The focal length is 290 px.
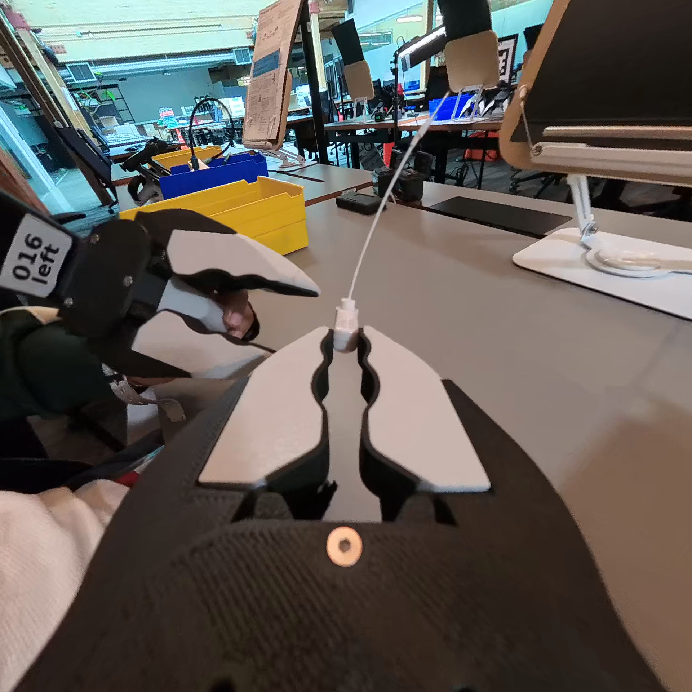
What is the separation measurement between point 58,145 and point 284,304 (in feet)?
23.813

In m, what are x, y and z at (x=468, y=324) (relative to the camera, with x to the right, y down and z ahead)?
(0.140, -0.025, 0.332)

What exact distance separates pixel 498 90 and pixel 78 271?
7.812ft

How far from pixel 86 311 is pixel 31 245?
0.127 ft

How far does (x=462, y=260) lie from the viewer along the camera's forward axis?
44.7 cm

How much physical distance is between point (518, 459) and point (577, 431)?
205 millimetres

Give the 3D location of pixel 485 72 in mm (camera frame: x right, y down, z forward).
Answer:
(746, -1460, 1551)

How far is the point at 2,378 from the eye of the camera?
25.2cm

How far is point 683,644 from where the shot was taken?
0.450ft

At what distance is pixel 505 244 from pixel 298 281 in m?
0.448

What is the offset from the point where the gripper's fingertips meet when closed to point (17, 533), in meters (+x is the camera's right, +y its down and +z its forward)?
(-0.214, 0.130, 0.044)

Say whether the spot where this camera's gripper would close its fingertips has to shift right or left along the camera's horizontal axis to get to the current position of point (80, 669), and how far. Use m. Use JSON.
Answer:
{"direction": "left", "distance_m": 0.034}

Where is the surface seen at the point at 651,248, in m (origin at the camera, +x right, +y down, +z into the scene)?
(0.413, -0.131, 0.393)

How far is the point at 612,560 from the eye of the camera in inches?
6.43

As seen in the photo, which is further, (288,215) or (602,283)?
(288,215)

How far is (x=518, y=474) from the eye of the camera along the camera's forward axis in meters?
0.067

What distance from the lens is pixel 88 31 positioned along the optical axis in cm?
429.4

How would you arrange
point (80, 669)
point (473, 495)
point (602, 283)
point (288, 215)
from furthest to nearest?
1. point (288, 215)
2. point (602, 283)
3. point (473, 495)
4. point (80, 669)

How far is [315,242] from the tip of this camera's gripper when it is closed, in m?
0.474

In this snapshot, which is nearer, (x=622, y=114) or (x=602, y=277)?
(x=622, y=114)

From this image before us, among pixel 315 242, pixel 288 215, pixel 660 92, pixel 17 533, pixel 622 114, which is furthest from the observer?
pixel 315 242

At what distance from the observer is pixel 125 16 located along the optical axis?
4347mm

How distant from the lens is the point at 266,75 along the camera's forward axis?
1068 millimetres

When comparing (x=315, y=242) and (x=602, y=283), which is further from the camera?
(x=315, y=242)

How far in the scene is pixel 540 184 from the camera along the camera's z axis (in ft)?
9.259

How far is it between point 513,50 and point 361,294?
117.01 inches

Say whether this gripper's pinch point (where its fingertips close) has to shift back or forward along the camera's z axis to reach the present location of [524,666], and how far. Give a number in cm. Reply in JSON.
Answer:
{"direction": "back", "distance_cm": 10.7}
